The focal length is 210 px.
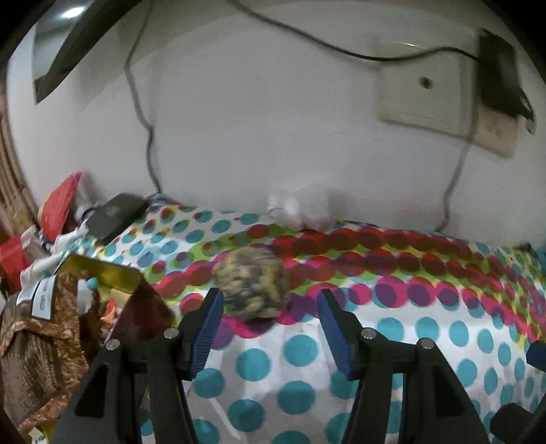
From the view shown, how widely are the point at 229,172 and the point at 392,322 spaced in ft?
0.751

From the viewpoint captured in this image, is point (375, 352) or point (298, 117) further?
point (298, 117)

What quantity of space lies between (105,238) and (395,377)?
372 millimetres

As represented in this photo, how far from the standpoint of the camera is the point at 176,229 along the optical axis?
0.258 metres

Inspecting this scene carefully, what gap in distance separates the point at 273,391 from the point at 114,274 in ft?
0.558

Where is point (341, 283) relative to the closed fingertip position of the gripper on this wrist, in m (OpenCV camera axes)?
(0.061, 0.005, 0.036)

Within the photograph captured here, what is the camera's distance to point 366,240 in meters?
0.199

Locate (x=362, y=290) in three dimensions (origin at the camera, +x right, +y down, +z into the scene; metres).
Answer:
(0.077, 0.046, 0.157)

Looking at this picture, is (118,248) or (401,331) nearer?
(401,331)

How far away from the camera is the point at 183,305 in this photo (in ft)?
0.550

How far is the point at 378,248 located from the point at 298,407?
160mm

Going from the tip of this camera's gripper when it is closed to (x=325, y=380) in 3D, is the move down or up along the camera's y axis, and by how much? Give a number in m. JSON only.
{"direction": "down", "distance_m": 0.059}

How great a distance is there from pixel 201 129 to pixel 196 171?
60 mm

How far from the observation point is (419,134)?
0.138 meters

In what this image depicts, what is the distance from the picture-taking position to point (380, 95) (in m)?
0.131

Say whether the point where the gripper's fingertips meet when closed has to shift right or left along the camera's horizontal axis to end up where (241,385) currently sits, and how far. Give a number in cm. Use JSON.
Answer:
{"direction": "left", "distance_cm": 1.9}

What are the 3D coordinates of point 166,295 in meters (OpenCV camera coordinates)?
(-0.099, 0.057, 0.178)

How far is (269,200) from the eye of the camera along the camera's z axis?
21.9 cm

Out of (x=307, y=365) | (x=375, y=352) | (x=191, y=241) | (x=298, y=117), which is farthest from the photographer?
(x=191, y=241)

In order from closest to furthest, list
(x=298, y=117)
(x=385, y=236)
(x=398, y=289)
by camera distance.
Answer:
(x=398, y=289)
(x=298, y=117)
(x=385, y=236)

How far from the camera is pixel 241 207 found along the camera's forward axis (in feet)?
0.880

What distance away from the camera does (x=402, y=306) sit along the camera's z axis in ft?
0.450

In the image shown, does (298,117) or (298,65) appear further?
(298,117)

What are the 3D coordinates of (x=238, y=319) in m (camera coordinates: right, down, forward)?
(-0.025, 0.066, 0.153)

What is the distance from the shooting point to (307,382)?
0.110 m

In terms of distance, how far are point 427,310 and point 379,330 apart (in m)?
0.049

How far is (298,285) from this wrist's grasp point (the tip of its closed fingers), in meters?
0.048
